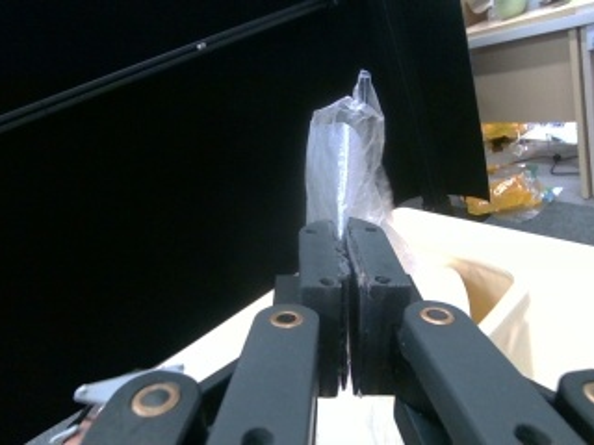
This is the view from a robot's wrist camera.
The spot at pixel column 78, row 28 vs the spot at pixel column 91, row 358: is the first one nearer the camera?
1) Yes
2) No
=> 1) Yes
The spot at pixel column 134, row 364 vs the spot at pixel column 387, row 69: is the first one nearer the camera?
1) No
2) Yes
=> 2) Yes
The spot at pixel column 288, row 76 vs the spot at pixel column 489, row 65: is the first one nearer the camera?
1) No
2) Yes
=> 2) Yes
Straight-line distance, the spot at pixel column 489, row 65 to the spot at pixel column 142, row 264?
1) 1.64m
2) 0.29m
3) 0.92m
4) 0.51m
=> 1) 1.64m
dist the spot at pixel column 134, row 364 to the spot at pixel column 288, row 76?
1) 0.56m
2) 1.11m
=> 2) 1.11m
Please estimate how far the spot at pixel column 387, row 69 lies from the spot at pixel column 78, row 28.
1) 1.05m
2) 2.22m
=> 1) 1.05m
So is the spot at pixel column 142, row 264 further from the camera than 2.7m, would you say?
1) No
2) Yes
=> 1) No
